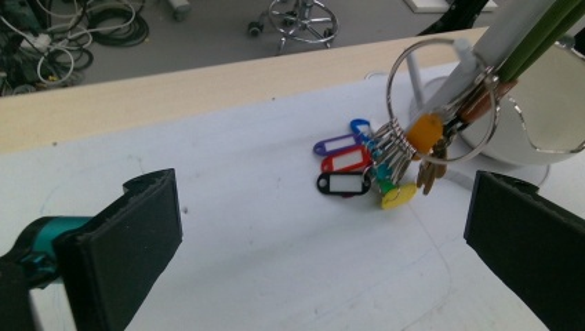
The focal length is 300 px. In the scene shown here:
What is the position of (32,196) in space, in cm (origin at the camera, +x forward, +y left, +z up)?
(22.2, 19.4, -2.3)

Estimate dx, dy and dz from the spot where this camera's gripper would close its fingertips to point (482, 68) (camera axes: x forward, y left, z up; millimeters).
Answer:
(64, -104, 66)

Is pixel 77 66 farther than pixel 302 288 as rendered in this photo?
Yes

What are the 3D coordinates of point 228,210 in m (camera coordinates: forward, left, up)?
(0.248, 0.053, -0.037)

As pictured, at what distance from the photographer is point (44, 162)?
0.777ft

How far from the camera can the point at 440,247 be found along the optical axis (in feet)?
0.889

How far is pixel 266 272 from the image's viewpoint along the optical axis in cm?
22.9

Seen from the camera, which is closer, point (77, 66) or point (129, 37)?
point (77, 66)

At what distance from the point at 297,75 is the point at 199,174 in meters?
0.188

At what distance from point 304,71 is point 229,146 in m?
0.163

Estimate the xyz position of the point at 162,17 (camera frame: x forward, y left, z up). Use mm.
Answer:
(1313, 576, 655)

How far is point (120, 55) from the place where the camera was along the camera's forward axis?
1.158 metres

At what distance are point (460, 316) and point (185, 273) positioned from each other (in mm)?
220

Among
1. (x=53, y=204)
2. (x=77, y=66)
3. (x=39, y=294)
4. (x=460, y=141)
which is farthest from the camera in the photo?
(x=77, y=66)

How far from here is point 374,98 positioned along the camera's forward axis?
353 millimetres

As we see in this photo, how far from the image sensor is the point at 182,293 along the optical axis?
210 mm

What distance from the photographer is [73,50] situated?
43.73 inches

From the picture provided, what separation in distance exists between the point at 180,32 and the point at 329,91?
3.899 feet

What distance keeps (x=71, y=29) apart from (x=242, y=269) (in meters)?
1.374

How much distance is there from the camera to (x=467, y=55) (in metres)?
0.181

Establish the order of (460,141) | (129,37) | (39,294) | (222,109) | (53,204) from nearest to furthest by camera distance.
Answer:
(39,294)
(53,204)
(222,109)
(460,141)
(129,37)

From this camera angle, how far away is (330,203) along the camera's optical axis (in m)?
0.270

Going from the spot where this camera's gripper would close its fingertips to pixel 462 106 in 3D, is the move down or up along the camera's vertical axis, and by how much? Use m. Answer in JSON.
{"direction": "up", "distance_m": 0.047}

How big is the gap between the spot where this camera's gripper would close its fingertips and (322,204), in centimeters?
15.8

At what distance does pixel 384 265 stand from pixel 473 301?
0.270 feet

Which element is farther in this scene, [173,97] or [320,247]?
[173,97]

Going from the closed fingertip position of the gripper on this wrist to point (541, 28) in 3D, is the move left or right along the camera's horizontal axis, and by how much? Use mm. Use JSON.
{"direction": "right", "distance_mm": 117}
